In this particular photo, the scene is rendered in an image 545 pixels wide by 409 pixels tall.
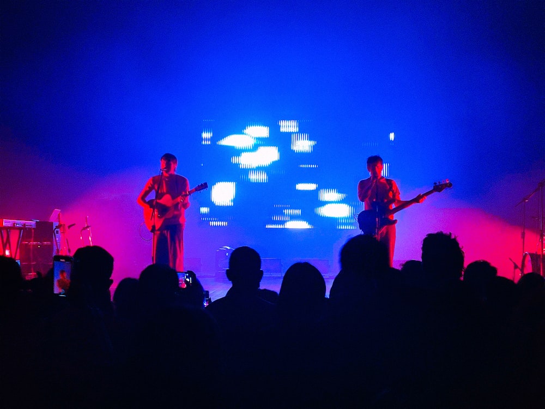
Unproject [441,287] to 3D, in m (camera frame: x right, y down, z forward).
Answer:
(0.79, 0.39, 2.03)

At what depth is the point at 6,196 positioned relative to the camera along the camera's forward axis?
9.62 meters

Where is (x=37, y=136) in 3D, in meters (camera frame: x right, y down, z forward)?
(-5.31, -1.53, 9.76)

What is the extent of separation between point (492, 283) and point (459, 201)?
780cm

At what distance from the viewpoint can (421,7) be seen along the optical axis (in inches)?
319

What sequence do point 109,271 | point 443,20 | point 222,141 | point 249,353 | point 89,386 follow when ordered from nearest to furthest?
point 89,386, point 249,353, point 109,271, point 443,20, point 222,141

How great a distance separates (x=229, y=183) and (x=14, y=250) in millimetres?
4450

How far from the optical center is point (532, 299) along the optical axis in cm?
206

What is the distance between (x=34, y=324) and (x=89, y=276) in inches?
16.3

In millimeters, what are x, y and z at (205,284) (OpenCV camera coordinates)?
(-1363, 1628, 8758)

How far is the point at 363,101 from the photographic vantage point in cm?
993

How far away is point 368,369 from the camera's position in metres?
1.71

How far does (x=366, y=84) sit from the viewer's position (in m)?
9.67

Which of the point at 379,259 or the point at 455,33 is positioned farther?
the point at 455,33

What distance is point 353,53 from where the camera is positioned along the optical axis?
9.07 meters

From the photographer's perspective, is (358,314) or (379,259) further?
(379,259)

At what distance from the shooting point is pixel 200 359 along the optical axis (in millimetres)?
1081

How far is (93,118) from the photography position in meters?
9.80

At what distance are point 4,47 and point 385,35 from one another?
24.4 ft

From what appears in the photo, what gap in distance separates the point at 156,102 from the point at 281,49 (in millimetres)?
3132

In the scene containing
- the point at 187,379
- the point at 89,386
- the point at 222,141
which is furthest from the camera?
the point at 222,141

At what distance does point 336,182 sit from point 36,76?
22.0 ft
